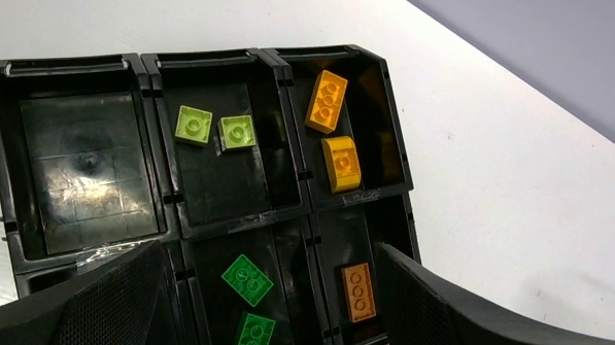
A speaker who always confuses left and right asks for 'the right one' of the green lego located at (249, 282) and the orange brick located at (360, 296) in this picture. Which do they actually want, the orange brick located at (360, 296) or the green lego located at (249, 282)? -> the green lego
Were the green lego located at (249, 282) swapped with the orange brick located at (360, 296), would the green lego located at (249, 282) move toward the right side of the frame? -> yes
